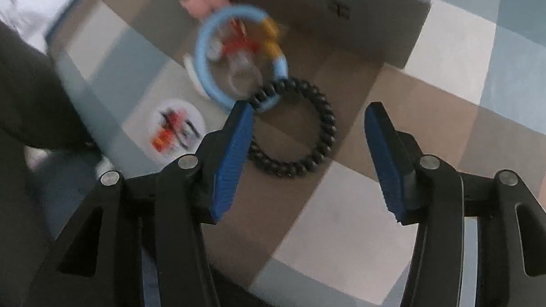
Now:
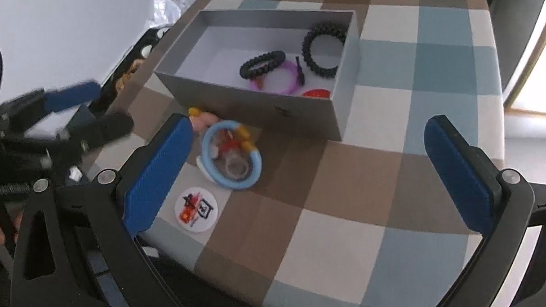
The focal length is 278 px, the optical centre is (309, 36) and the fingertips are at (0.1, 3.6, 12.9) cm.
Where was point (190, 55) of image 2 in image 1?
out of view
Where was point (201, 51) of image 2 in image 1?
out of view
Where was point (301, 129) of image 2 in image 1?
[351, 39]
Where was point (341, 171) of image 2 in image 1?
[397, 114]
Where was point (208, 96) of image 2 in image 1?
out of view
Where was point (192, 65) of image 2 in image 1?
out of view
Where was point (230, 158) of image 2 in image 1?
[238, 64]
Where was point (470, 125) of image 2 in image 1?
out of view
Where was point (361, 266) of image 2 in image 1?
[401, 257]
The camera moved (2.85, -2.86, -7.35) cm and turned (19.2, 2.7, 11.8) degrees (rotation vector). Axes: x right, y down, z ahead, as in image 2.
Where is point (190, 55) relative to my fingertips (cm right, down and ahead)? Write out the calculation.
In image 1: out of view, so can't triangulate
Depth by eye ≈ 28.5 cm
Right of the camera ≈ -13.1 cm
Down from the camera ≈ 2.2 cm
Offset = (right, down, depth) - fingertips = (-13.1, 2.2, 28.5) - (0.1, 3.6, 12.9) = (-13.2, -1.4, 15.6) cm
If I closed now, would that point be between the fingertips? no
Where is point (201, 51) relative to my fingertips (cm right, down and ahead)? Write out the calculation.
In image 1: out of view, so can't triangulate
Depth by eye ≈ 30.1 cm
Right of the camera ≈ -12.5 cm
Down from the camera ≈ 1.7 cm
Offset = (right, down, depth) - fingertips = (-12.5, 1.7, 30.1) - (0.1, 3.6, 12.9) = (-12.6, -1.9, 17.2) cm
If I closed now, would that point be between the fingertips? no
